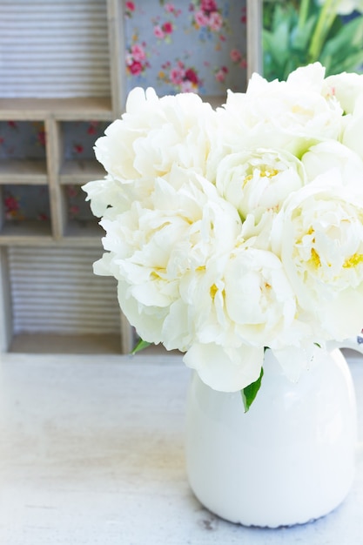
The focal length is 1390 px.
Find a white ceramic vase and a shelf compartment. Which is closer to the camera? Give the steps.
White ceramic vase: pixel (274, 445), depth: about 129.9 cm
Shelf compartment: pixel (61, 302), depth: about 195.0 cm
Depths: 129.9 < 195.0
Answer: white ceramic vase
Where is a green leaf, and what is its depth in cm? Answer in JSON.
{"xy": [251, 392], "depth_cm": 120.6}
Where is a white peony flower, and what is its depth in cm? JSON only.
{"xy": [165, 252], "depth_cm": 114.9}
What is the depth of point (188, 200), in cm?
114.6
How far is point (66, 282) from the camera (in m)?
1.940
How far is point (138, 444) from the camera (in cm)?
151.8
